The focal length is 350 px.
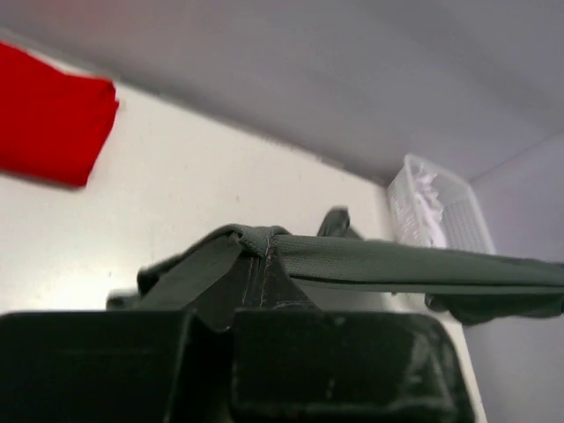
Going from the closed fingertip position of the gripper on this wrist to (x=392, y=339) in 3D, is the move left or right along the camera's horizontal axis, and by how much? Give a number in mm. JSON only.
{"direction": "right", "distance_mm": 16}

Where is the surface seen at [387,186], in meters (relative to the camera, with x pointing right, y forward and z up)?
(0.298, 0.919, 0.076)

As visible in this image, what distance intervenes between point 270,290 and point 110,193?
0.510 metres

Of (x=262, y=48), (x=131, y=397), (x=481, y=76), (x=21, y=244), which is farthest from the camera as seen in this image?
(x=481, y=76)

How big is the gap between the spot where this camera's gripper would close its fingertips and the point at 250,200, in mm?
520

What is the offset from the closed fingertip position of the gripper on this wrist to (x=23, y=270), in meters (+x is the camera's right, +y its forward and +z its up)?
(-0.313, 0.282, -0.053)

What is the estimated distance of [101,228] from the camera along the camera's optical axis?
50.3 centimetres

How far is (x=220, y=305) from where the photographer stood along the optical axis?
0.275 ft

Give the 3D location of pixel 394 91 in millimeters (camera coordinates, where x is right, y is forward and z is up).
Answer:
(237, 687, 247)

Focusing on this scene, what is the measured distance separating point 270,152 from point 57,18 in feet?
1.442

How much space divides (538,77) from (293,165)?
1.647 feet

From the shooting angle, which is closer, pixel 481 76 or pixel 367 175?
pixel 481 76

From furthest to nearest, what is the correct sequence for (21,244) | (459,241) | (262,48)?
(459,241) > (262,48) > (21,244)

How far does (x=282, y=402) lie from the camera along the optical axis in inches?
1.16

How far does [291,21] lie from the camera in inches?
22.30

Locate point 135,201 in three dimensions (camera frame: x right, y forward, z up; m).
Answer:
(-0.223, 0.548, 0.022)

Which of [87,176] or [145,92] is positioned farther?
[145,92]

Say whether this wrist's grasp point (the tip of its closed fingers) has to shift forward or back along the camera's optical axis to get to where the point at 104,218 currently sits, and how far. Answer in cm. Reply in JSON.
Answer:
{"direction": "forward", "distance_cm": 36.2}

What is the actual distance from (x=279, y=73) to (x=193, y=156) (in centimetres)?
22.6

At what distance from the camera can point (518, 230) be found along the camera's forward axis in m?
0.809

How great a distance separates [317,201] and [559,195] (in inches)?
21.04

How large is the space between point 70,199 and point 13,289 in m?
0.141

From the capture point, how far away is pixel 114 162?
0.559 meters

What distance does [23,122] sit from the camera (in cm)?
47.7

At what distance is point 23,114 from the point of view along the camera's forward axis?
0.483 metres

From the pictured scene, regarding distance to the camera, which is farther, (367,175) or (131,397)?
(367,175)

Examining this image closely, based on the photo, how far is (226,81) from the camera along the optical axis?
2.190 feet
